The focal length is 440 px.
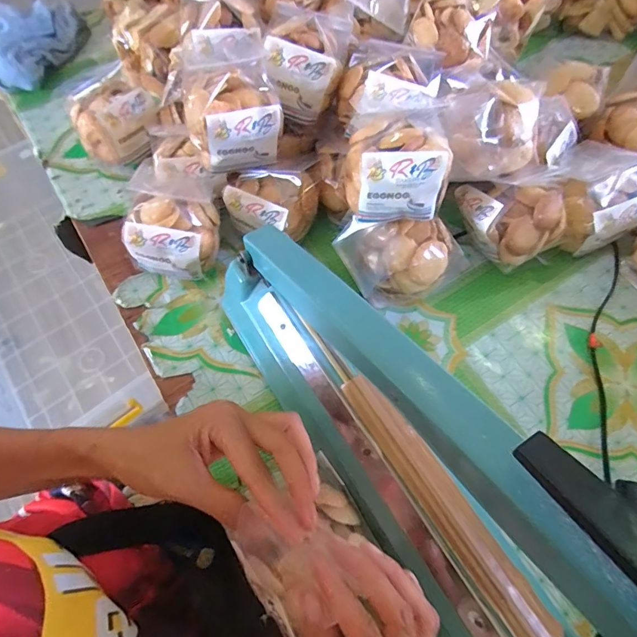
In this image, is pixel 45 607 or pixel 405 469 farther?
pixel 405 469

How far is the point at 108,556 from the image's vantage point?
360 mm

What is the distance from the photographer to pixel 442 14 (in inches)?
17.54

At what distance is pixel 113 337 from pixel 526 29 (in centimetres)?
103.9

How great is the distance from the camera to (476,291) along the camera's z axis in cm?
48.5

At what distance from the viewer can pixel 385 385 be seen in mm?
268

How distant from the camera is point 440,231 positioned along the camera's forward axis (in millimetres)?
426

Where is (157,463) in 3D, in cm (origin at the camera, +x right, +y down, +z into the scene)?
(-10.1, 9.0, 27.2)

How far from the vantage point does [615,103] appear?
50.6cm

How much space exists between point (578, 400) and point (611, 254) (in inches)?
7.23

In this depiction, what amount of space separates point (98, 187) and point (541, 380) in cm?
55.0

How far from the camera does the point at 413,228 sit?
1.392 feet

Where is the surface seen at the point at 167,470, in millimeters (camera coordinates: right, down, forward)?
(-93, 93, 270)

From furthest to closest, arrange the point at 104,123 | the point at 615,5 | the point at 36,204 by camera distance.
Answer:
the point at 36,204
the point at 615,5
the point at 104,123

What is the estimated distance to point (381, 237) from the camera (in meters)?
0.42

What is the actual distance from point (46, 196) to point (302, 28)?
1.19 metres

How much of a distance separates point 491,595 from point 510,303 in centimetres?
28.5

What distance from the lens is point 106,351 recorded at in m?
1.09

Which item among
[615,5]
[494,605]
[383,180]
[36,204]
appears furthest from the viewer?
[36,204]

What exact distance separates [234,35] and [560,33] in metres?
0.53

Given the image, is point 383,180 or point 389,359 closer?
point 389,359

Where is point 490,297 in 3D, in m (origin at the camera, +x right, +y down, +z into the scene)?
(0.186, -0.024, 0.482)

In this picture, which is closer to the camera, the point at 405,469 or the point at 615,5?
the point at 405,469
